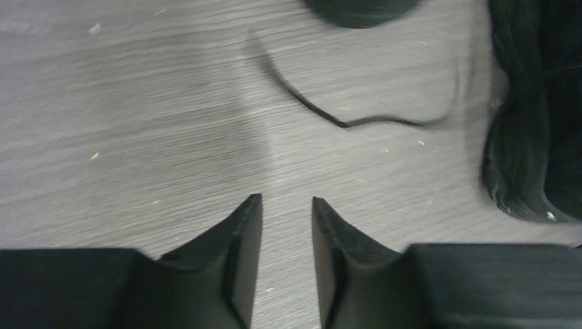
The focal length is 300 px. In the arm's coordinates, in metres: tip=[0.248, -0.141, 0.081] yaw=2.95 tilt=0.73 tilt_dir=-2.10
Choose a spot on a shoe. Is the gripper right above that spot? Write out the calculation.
Shoe: pixel (532, 157)
Where the gripper would land: (259, 173)
Error right in the picture ≈ 0.207 m
Error up in the picture ≈ 0.009 m
Picture right, in the arm's axes = (cos(yaw), sin(yaw)) = (cos(2.95), sin(2.95)) = (-0.982, 0.190)
Picture up, in the arm's axes = (-sin(yaw), cos(yaw)) = (-0.190, -0.982)
Move = error right × picture right + error up × picture up = 0.207 × (-0.982, 0.190) + 0.009 × (-0.190, -0.982) = (-0.205, 0.030) m
Target = tip + move = (0.248, -0.141) + (-0.205, 0.030) = (0.043, -0.111) m
Distance to move = √((-0.205)² + 0.030²) = 0.207 m
Lined up (within 0.02 m)? 0.207 ≥ 0.02, so no
